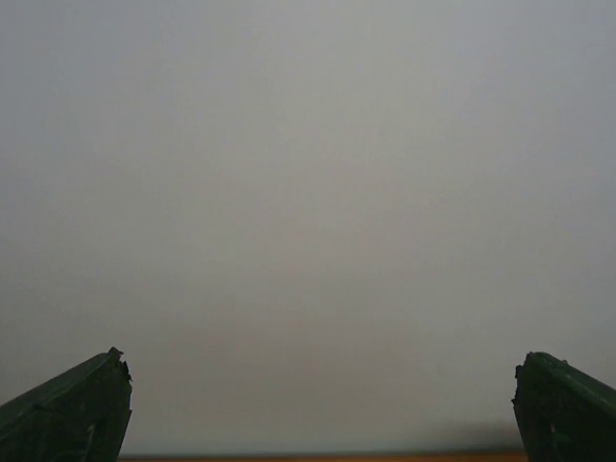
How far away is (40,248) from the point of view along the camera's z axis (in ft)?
1.415

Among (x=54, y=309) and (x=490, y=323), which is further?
(x=490, y=323)

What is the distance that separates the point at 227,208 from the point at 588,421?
394mm

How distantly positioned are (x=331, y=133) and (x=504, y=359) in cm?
40.4

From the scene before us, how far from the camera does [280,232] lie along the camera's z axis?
0.453 metres

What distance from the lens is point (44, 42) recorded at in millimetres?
359

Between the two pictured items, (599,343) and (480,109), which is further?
(599,343)

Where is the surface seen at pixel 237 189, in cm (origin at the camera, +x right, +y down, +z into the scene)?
(-7.3, -4.3, 42.9)

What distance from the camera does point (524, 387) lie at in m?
0.089

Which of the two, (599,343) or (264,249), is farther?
(599,343)

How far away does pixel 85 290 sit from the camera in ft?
1.495

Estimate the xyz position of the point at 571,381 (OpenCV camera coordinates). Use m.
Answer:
(0.049, 0.028, 0.075)

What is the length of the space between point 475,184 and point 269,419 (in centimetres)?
40.4

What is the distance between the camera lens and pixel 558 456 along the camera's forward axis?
7.9cm

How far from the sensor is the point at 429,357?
54.9 centimetres

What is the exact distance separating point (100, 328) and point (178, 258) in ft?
0.427

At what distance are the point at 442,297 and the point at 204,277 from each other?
290mm

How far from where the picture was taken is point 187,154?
409 mm

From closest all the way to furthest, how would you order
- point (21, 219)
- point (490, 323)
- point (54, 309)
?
1. point (21, 219)
2. point (54, 309)
3. point (490, 323)

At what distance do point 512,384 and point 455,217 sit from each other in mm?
295

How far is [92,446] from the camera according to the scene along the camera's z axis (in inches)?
3.26

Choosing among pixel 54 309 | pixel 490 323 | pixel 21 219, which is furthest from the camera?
pixel 490 323

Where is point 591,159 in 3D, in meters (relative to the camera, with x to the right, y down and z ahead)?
(0.324, -0.082, 0.459)
